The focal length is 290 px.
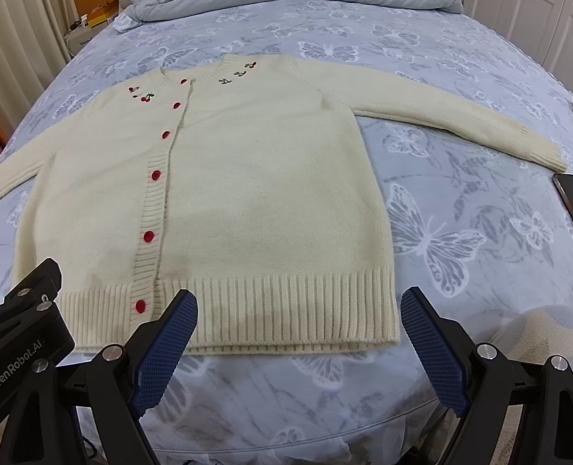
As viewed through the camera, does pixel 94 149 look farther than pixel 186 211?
Yes

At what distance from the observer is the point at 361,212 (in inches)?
11.15

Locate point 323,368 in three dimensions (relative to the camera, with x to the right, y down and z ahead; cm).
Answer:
(3.0, 11.2, 21.7)

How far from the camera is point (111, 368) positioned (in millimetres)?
65

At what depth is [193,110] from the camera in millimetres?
392

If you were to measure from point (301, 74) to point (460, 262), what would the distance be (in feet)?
1.281

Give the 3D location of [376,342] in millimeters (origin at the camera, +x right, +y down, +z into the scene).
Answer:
(74, 92, 219)

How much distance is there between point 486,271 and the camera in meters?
0.243

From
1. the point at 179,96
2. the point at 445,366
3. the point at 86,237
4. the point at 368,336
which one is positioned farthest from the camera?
the point at 179,96

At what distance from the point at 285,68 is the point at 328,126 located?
0.200 metres

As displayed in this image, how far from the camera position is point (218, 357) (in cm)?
22.5

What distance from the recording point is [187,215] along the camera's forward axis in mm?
286

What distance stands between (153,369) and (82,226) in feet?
0.984

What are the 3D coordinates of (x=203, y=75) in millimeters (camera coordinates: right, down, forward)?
(-162, -297, 474)

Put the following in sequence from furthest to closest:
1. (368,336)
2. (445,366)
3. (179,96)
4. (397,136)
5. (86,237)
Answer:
1. (179,96)
2. (397,136)
3. (86,237)
4. (368,336)
5. (445,366)

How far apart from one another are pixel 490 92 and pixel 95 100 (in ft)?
2.684

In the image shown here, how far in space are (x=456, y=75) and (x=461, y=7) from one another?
0.833m

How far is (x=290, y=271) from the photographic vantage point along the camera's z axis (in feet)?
0.843

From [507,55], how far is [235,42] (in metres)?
0.866

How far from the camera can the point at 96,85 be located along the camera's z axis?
52.3 cm

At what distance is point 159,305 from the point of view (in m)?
0.236

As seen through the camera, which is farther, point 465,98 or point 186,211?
point 465,98
